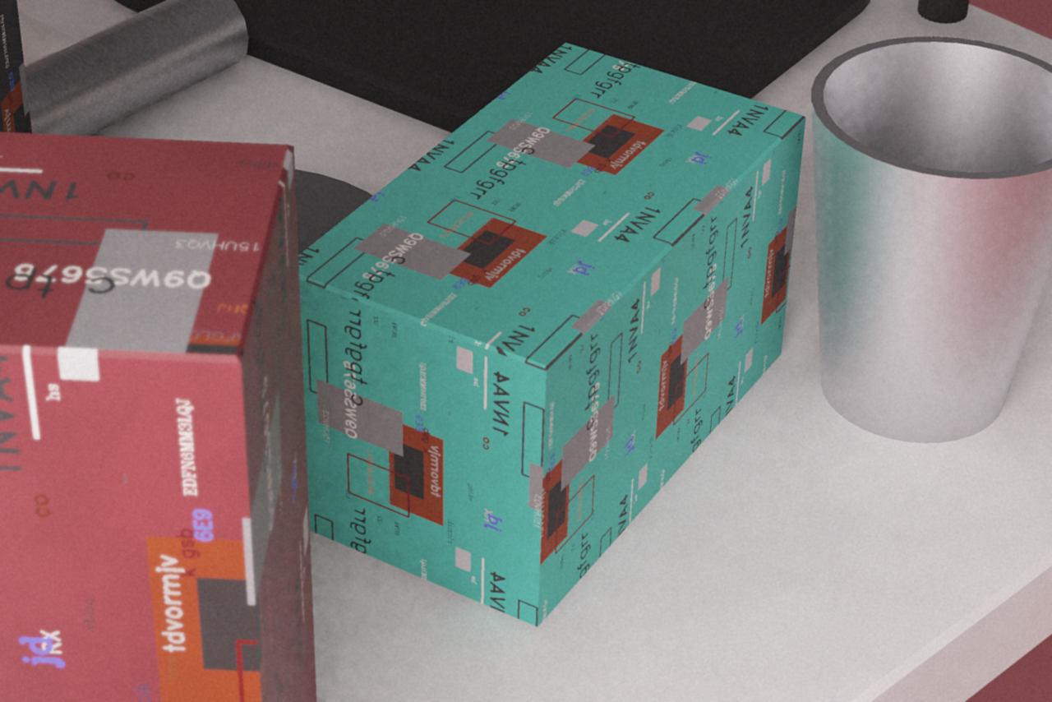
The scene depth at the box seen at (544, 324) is 51.0 centimeters.
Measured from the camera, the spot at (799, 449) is 59.7 centimeters away.
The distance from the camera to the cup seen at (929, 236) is 55.5 centimeters.
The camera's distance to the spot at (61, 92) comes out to 69.0 centimeters.
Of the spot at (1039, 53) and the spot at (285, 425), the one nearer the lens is the spot at (285, 425).
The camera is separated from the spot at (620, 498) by 56.0 centimeters.
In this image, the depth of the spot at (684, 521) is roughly 57.3 centimeters.
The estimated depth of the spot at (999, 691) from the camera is 139.2 centimeters.
